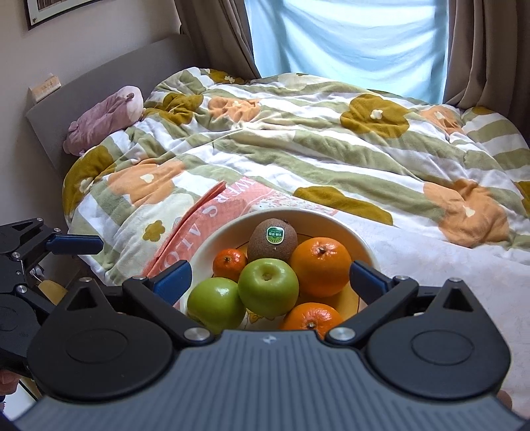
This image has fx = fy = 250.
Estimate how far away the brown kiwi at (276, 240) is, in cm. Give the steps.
Physical size ≈ 5.1 cm
Endpoints: (249, 240), (297, 240)
Apparent size = 297 - 249 = 48 px
Distance from the camera = focal length · physical size / apparent size = 250 · 5.1 / 48 = 26.6 cm
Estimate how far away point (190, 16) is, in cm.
116.2
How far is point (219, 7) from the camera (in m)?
1.058
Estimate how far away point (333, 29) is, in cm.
109.3
